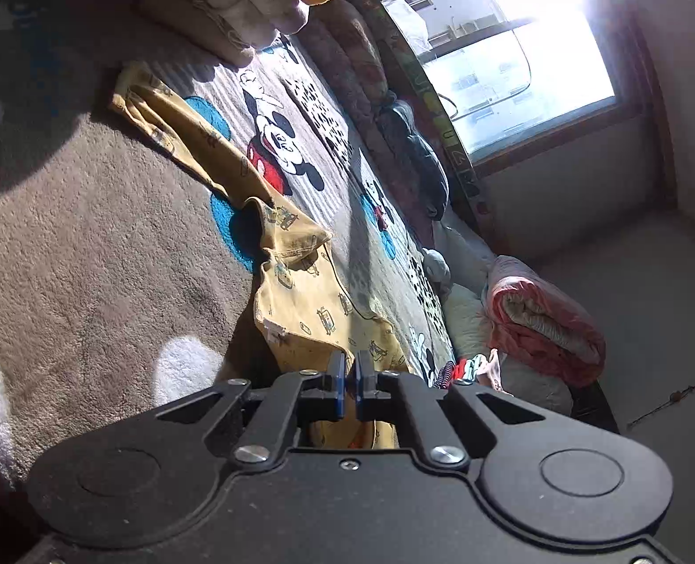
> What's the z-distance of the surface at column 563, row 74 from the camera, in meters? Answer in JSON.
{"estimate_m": 1.370}
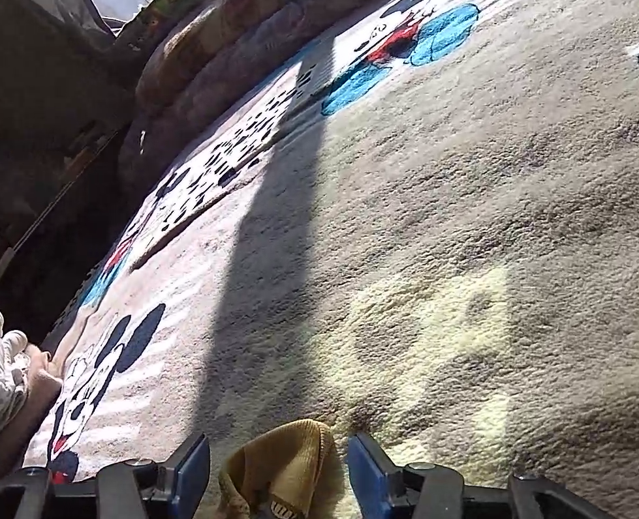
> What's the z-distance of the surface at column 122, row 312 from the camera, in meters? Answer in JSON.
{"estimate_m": 0.493}
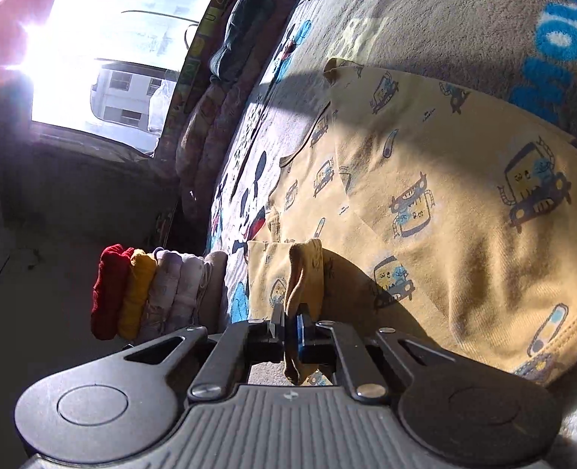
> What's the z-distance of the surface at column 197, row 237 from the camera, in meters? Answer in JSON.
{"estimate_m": 1.703}
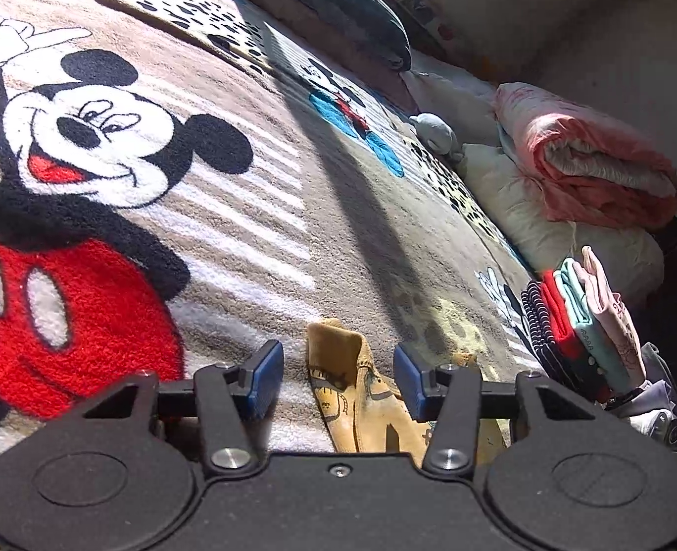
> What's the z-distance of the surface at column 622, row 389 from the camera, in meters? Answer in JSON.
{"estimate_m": 0.463}
